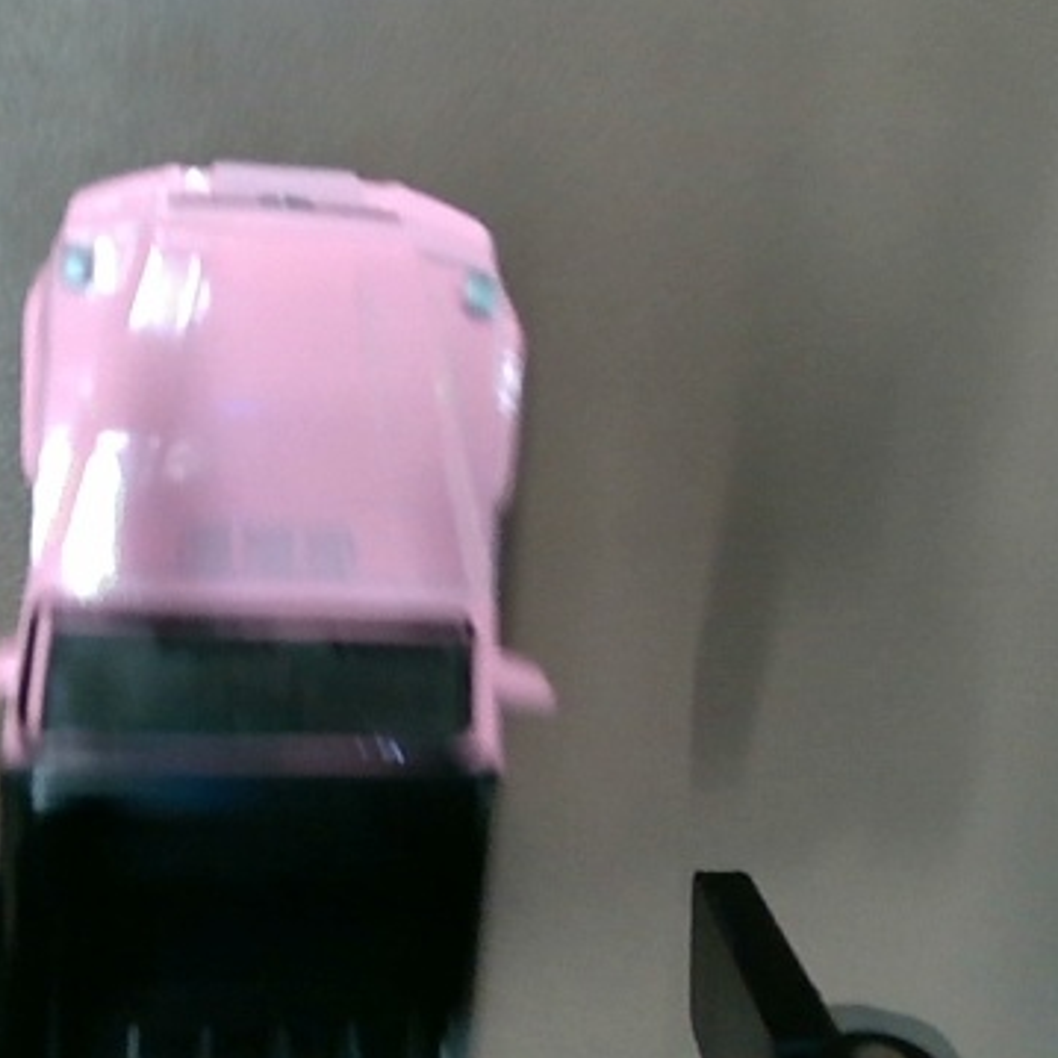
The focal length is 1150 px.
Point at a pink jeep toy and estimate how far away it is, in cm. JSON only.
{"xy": [275, 358], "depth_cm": 12.4}
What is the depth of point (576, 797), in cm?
16.1
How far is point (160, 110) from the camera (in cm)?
13.7
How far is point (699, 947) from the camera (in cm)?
14.5
